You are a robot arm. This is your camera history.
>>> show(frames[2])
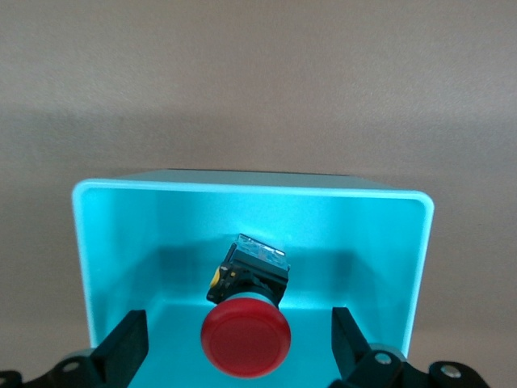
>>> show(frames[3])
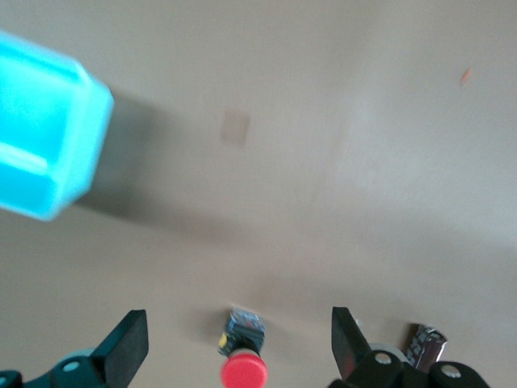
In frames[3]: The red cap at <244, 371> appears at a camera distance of 254mm.
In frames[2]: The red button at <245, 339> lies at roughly 127mm from the camera.
